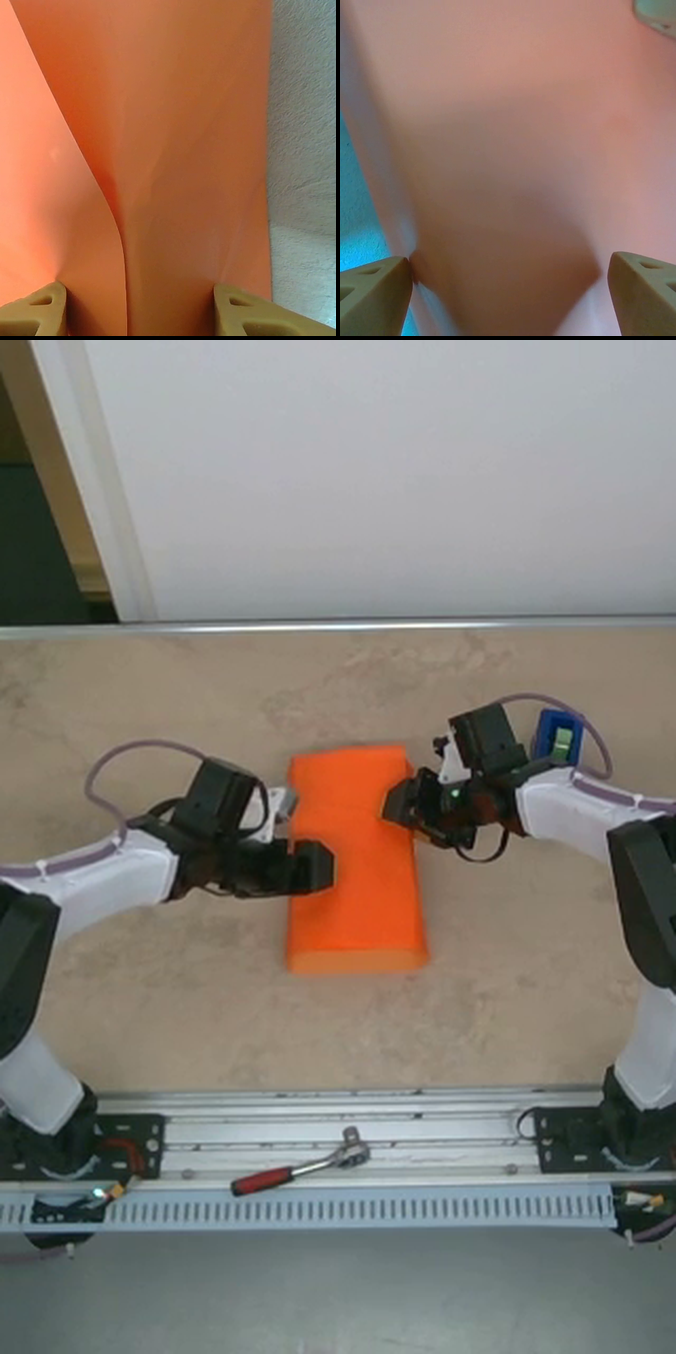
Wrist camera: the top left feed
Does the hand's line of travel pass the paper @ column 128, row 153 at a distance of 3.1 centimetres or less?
no
